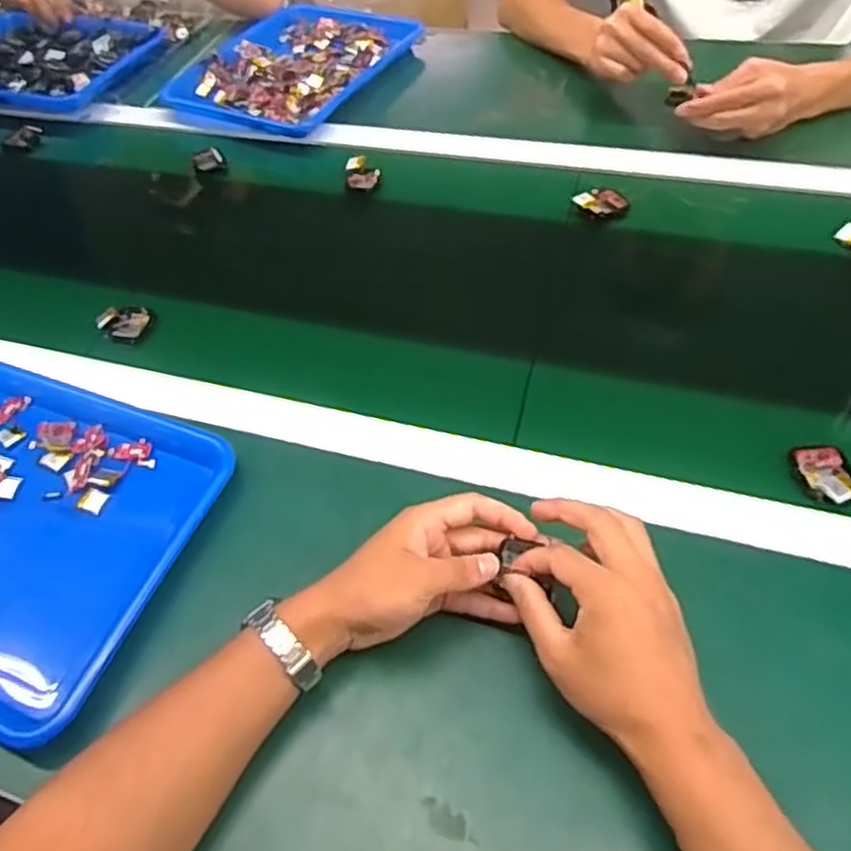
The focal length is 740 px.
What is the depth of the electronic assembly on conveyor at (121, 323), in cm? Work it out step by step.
Edge pixels: (95, 323), (153, 323)
True span ≈ 5.7 cm
Span in the image = 153 − 95 = 58 px
Distance from the camera = focal length × true span ÷ span in the image = 740 × 5.7 ÷ 58 = 72.7 cm
